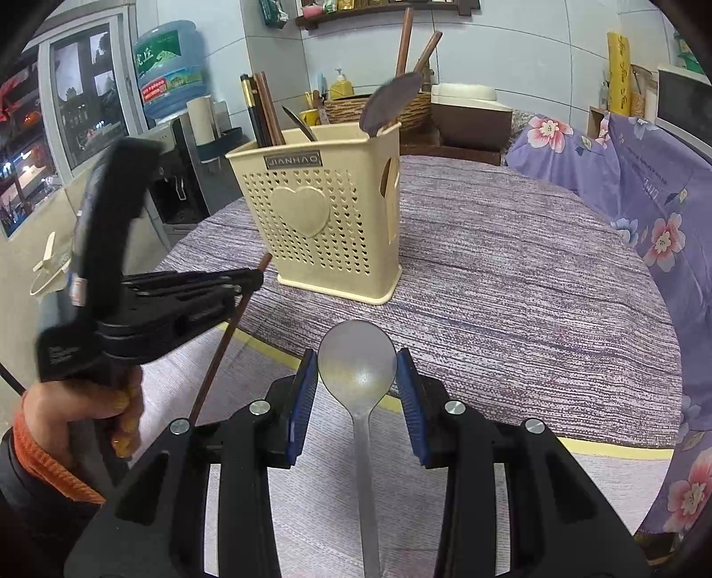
Which of the grey metal spoon at x=358, y=360 and the spot at pixel x=517, y=392 is at the front, depth-wise?
the grey metal spoon at x=358, y=360
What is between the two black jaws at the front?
A grey spoon
How far does the spot at pixel x=531, y=169 sit from the wicker basket at x=351, y=104?
54.7 cm
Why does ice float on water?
Water expands as it freezes, so ice is less dense than liquid water.
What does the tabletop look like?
It has a streaky grey-purple covering with a yellow stripe and a paler band near the front edge.
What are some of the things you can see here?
I can see spoons, chopsticks, a cream plastic holder, a large water bottle, a floral cloth and a hand holding a black gripper.
